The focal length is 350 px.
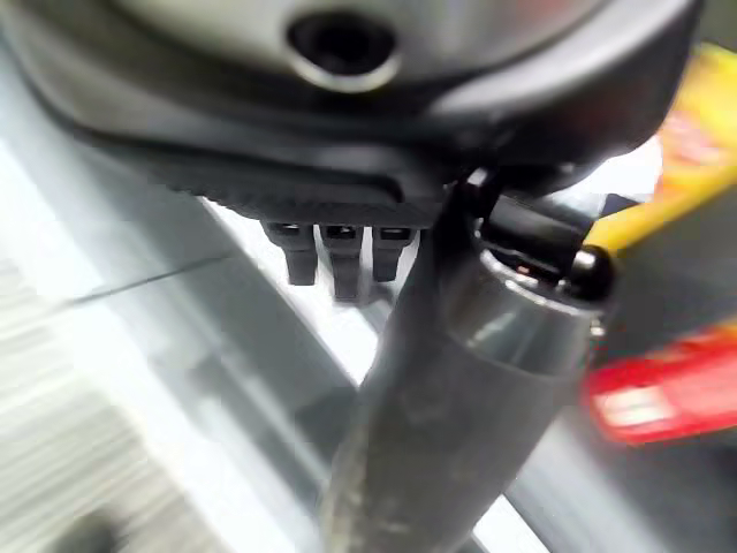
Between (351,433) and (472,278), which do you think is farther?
(351,433)

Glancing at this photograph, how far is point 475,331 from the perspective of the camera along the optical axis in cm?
5.2

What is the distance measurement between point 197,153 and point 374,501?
0.242 ft

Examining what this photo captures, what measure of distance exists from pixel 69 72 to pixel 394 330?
0.192 ft

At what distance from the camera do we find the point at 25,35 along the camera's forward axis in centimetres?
3.8

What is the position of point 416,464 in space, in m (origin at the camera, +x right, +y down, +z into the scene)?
(0.006, 0.033, 0.066)

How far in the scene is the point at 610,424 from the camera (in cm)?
26.3

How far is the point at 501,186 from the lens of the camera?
0.174 ft

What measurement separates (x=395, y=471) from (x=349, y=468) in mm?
15

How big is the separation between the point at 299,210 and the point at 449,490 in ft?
0.209

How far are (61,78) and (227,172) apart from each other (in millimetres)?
21

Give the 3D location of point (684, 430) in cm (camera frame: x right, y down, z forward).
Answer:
(20.4, 9.5, 23.6)

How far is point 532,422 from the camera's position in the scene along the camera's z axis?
5.7cm

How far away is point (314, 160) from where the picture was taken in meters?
0.049

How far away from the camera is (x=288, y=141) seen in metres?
0.046

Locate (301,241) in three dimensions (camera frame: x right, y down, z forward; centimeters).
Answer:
(-3.4, -2.0, 14.1)

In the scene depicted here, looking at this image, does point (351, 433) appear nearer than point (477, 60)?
No

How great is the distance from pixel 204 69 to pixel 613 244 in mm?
285

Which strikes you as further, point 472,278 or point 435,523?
point 435,523

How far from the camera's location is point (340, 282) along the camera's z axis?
0.192m

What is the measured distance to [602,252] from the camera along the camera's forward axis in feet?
0.170
